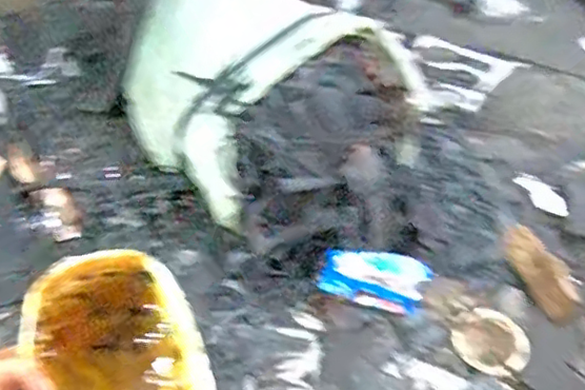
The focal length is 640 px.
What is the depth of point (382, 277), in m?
1.416
